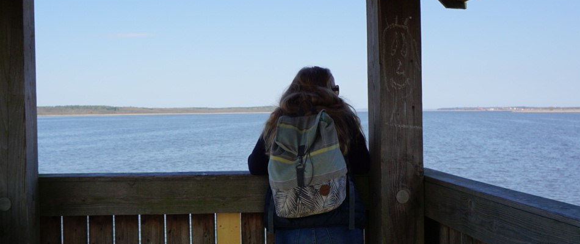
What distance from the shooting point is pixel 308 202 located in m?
2.25

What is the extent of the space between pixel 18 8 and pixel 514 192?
7.19 ft

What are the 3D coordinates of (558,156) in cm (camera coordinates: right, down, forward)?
(1965, 247, 4368)

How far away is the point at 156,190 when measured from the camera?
2717mm

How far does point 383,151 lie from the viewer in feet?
8.86

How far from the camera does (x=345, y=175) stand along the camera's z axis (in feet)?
7.74

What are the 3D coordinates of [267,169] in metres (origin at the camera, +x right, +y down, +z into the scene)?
(-0.11, 0.21, 2.58)

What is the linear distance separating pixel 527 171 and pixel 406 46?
33744 millimetres

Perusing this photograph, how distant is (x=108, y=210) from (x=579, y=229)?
6.46 ft

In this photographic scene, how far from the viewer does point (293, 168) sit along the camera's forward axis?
2.26 meters

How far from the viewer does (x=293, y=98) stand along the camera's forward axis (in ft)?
7.85

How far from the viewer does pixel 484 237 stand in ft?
7.34

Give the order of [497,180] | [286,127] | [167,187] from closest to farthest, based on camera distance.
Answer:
[286,127], [167,187], [497,180]

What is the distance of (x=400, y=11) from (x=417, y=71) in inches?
11.4

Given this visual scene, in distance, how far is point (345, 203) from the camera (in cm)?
233

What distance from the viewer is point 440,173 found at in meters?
2.74

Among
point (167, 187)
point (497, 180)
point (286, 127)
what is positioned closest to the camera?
point (286, 127)

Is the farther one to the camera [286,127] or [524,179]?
[524,179]

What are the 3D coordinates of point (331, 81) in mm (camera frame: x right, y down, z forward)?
(179, -178, 2540)

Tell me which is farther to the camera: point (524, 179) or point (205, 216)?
point (524, 179)

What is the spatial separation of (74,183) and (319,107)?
1.24 metres

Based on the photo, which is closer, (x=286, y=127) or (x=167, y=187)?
(x=286, y=127)

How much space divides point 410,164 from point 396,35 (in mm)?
599
